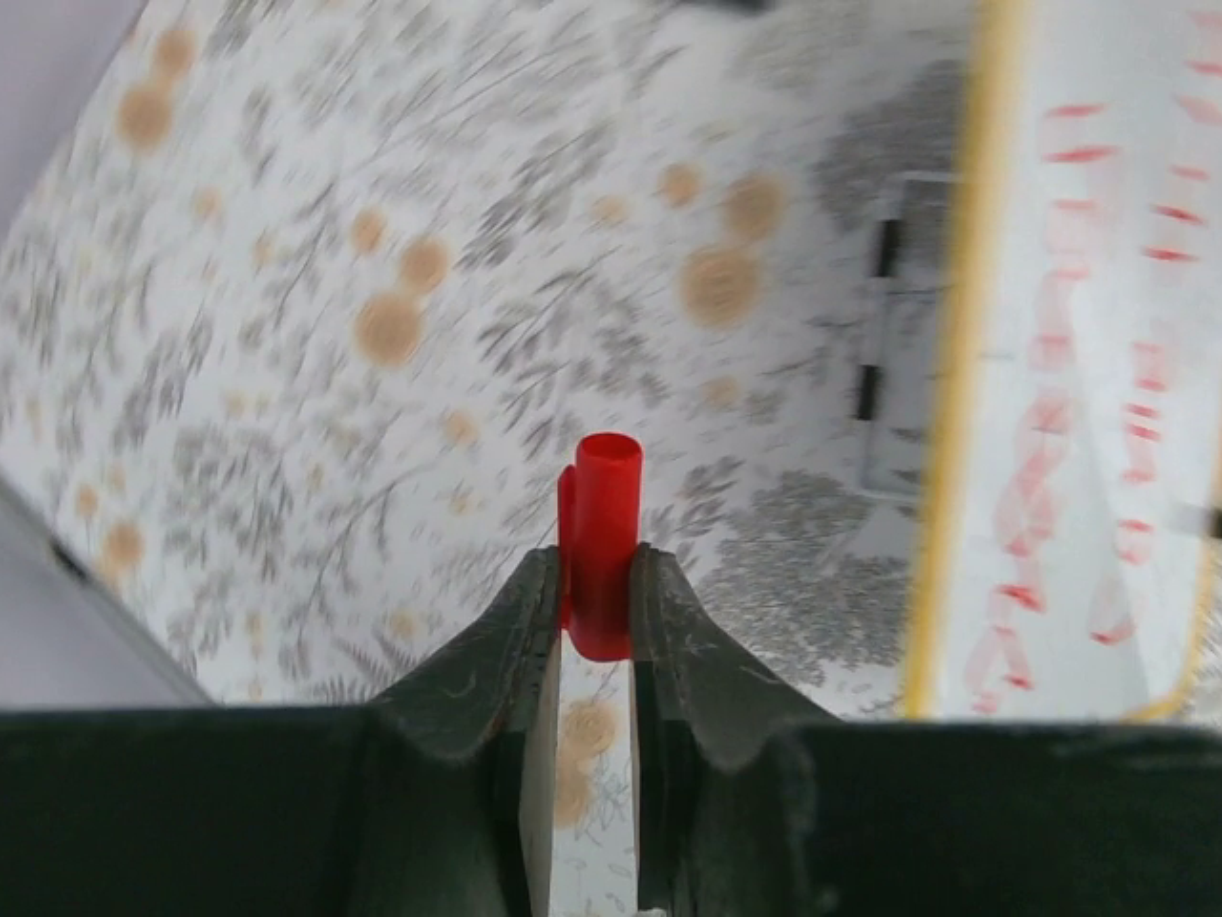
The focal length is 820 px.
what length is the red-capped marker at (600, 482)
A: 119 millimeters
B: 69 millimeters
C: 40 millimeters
C: 40 millimeters
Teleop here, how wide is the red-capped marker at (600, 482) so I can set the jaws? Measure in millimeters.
13 millimeters
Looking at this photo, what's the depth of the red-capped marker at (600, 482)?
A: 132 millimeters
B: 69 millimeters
A: 132 millimeters
